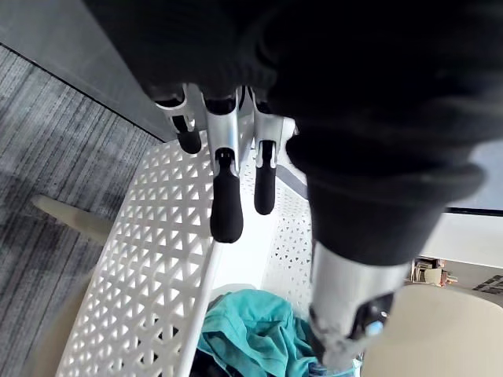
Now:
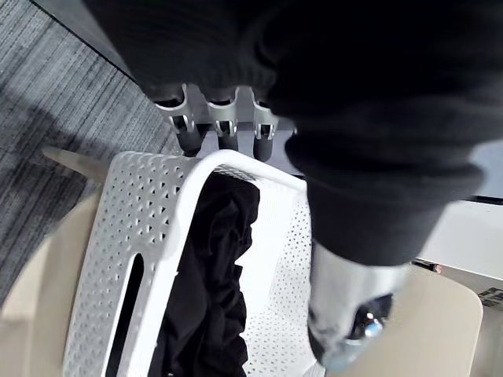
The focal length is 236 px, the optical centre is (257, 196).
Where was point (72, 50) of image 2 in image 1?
[56, 94]
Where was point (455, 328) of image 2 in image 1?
[486, 347]
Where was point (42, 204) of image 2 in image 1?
[36, 257]
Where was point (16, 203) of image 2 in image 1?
[9, 260]
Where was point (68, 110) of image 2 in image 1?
[57, 155]
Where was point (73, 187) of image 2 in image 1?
[68, 234]
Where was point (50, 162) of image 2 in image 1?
[42, 212]
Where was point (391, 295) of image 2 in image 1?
on the gripper
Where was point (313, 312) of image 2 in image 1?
on the gripper
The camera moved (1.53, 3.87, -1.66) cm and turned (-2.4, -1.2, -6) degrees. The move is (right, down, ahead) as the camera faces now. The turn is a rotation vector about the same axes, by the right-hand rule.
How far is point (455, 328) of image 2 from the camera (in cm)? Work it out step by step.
Match in image 1: (486, 347)
Lens distortion: too large to triangulate
Depth ≈ 35.1 cm
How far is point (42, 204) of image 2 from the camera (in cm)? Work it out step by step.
Match in image 1: (36, 257)
Lens distortion: small
Corrected for the turn = (36, 257) rotated by (2.4, 1.2, 6) degrees = (42, 223)
Disparity in y = 223 - 204 = 19 px
Pixels from centre = 223 - 196 = 27 px
Depth = (focal length * move down - pixels from centre * move ahead) / disparity = (236 * 3.87 - 27 * (-1.66)) / 19 = (913.32 - (-44.82)) / 19 = 958.14 / 19 = 50.4 cm
